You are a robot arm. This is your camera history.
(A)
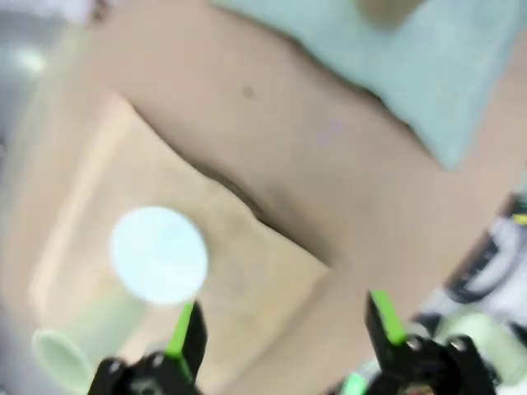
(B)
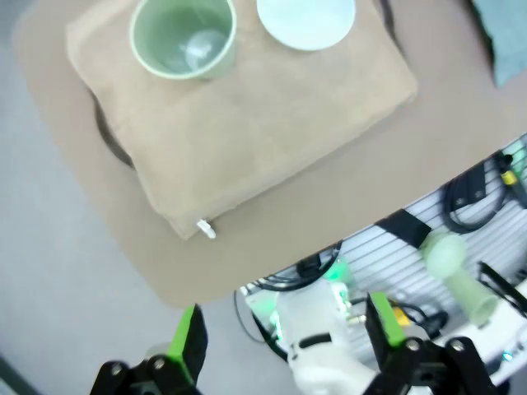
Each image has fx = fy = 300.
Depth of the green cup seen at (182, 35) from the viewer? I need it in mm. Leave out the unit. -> 314
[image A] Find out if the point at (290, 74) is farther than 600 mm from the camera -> no
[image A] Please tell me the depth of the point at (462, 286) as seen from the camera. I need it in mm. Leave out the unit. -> 485
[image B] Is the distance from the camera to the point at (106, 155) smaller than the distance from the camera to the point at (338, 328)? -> yes
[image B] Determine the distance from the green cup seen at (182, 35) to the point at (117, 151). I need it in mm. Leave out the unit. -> 177
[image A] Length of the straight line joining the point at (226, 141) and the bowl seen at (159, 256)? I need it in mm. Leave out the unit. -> 153
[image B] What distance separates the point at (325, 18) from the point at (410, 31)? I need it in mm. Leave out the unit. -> 156
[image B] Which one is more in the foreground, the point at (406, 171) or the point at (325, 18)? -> point at (325, 18)
